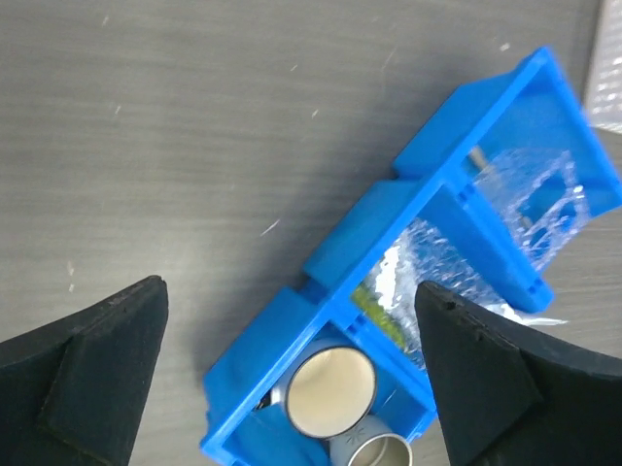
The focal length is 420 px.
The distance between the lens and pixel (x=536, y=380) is 7.5 cm.
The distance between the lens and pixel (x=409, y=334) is 42.7 cm.
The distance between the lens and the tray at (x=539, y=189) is 46.8 cm.
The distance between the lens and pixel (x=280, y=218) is 42.9 cm.
